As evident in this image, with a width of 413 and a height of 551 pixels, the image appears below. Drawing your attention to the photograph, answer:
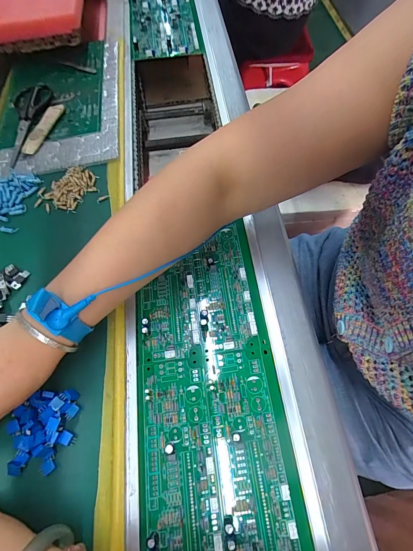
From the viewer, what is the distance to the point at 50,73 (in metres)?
0.503

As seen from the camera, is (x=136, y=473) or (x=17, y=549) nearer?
(x=17, y=549)

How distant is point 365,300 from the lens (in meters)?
0.344

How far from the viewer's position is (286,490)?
24.5 centimetres

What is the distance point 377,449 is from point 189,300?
1.050ft

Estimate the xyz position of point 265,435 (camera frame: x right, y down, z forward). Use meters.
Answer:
(0.055, 0.147, 0.268)

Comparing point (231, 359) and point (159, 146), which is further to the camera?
point (159, 146)

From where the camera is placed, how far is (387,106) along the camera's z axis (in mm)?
220

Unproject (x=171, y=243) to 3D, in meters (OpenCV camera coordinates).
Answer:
(-0.032, -0.029, 0.277)

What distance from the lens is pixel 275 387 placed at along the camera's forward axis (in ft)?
0.954

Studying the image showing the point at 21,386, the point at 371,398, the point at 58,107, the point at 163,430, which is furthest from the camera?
the point at 58,107

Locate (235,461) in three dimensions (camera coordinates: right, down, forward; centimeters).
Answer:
(2.6, 16.6, 26.2)

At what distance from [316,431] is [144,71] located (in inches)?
26.39

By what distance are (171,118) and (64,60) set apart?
194mm

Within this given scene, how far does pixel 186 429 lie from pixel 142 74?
0.639 metres

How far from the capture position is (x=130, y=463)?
262 mm

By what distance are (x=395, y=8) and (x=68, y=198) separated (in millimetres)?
368

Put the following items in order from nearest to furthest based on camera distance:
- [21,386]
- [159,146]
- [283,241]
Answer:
[21,386]
[283,241]
[159,146]

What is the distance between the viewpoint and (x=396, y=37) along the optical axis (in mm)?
190

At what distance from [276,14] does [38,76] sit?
762 mm

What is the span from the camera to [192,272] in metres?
0.349

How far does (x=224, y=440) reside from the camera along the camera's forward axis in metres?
0.269
